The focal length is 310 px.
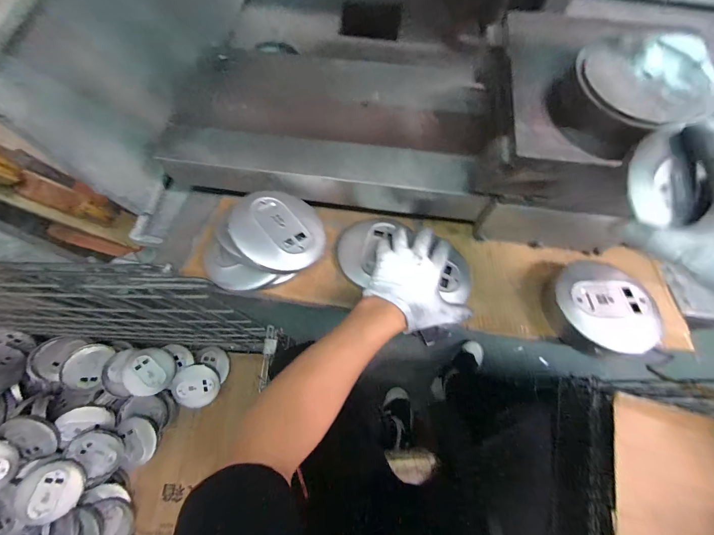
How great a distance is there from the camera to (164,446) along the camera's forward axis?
891 millimetres

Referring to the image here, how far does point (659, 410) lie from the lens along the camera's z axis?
1.961 feet

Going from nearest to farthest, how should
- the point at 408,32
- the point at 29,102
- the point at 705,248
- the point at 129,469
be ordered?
the point at 705,248 → the point at 29,102 → the point at 408,32 → the point at 129,469

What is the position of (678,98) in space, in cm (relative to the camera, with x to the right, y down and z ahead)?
(33.9, -17.7, 32.8)

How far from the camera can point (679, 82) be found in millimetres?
336

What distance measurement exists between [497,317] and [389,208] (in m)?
0.241

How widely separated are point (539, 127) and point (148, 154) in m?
0.600

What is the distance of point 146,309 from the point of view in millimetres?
542

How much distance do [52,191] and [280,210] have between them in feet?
3.497

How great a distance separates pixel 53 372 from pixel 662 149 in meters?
1.337

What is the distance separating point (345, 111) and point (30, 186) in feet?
3.668

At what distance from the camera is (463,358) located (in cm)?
110.9

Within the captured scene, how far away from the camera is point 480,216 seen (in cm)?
51.0

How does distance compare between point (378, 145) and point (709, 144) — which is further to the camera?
point (378, 145)

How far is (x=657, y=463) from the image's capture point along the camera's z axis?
0.566 m

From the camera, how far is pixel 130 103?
500mm

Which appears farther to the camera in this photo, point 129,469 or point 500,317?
point 129,469

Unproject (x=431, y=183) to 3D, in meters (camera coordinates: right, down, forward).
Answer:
(0.110, -0.124, 0.460)

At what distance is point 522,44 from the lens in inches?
16.11

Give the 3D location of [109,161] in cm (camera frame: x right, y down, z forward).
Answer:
(-37.6, -16.2, 47.6)

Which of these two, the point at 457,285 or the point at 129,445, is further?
the point at 129,445

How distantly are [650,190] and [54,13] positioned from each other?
27.45 inches

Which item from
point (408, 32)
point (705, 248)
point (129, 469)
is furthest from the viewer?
point (129, 469)
